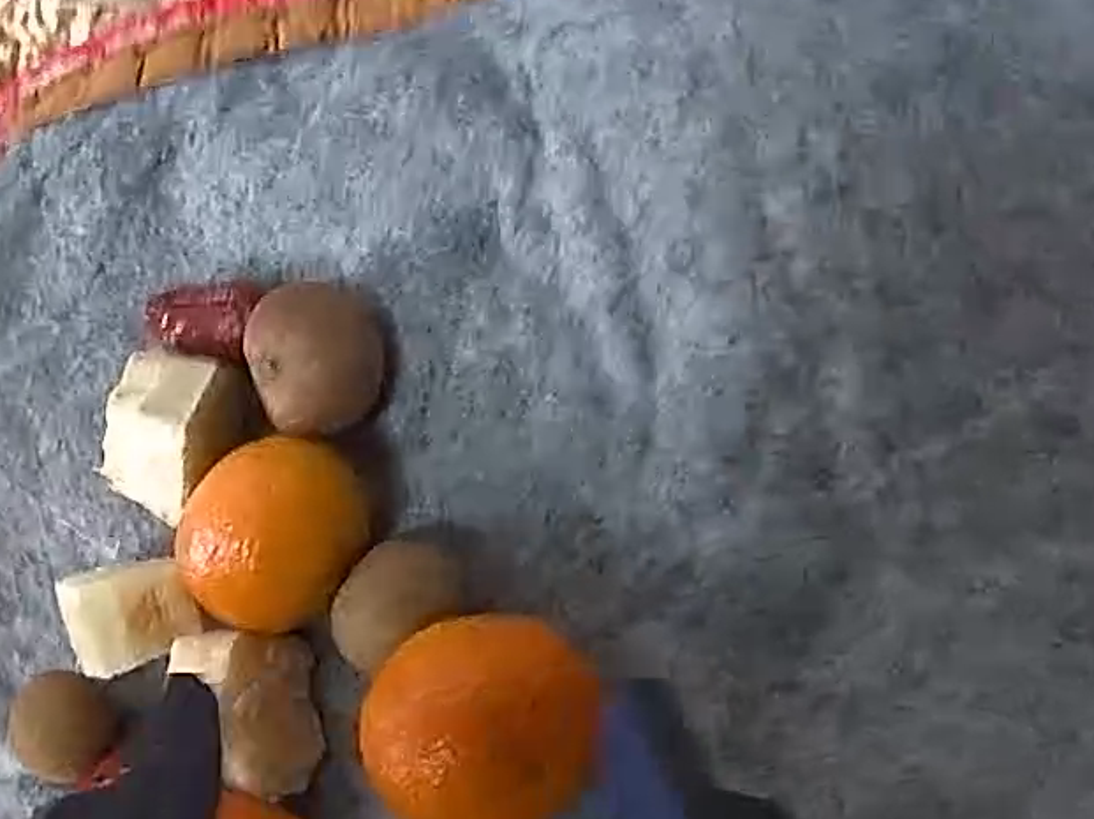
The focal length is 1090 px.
- Which side of centre would the small round brown fruit at 309,337 appear on in a copy of this photo wrongly mirrored left-to-right once, left or right?
- right
- If the camera pans steadily, which direction, left or right, makes the small round brown fruit at 309,337 drop out of view soonest?
- right
- If the photo is revealed on screen with an upward wipe, which of the small round brown fruit at 309,337 or the orange at 476,735 shows up first?
- the orange
- A curtain is lowered over the photo from its top edge. Which of the small round brown fruit at 309,337 or the orange at 476,735 gets covered first?
- the small round brown fruit
